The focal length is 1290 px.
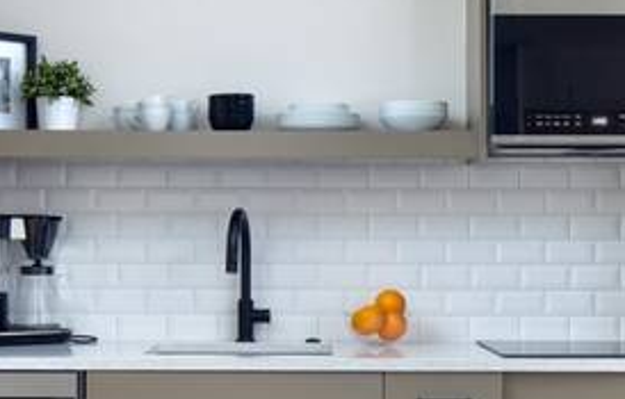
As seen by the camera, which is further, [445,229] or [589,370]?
[445,229]

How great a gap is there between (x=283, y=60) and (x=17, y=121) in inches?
32.8

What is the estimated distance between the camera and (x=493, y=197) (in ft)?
13.2

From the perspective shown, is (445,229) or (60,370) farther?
(445,229)

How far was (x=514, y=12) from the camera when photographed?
363 centimetres

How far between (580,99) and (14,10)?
5.72ft

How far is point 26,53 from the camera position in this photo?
155 inches

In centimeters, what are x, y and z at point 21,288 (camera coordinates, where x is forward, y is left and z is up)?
(399, 90, -28)

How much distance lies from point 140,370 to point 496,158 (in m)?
1.32

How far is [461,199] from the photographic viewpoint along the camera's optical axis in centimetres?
403

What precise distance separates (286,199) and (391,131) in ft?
1.47

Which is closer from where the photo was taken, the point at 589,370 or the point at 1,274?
the point at 589,370

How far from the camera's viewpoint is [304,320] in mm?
4004

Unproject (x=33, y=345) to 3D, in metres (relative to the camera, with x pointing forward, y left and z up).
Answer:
(3.67, 0.80, -0.42)

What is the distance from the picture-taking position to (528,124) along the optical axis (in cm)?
361

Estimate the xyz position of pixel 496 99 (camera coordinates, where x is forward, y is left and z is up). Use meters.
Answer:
(3.62, -0.51, 0.28)

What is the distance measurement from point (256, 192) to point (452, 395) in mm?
1017

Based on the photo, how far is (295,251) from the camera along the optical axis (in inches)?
158

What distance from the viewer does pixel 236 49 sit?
13.2 ft

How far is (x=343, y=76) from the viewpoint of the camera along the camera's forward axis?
4022mm

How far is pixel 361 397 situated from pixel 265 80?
115cm
